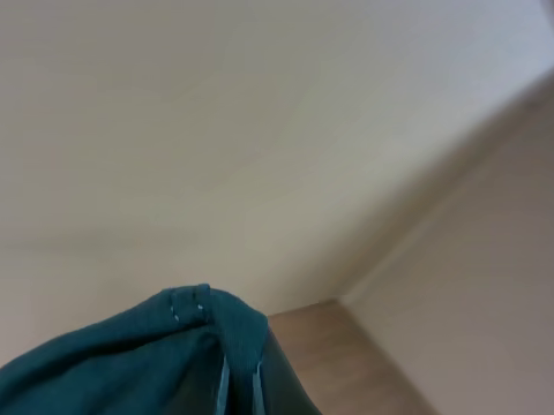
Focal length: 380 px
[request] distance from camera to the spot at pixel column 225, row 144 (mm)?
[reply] 399 millimetres.
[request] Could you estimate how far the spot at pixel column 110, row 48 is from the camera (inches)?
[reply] 10.4 inches.
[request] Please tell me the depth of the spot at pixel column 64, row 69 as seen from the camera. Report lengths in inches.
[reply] 10.1 inches.
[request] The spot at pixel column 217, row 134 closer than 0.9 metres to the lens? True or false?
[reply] True.
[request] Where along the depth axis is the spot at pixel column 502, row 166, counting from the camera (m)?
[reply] 0.777 metres.
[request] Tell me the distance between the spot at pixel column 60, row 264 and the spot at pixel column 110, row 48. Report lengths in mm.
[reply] 248 millimetres.
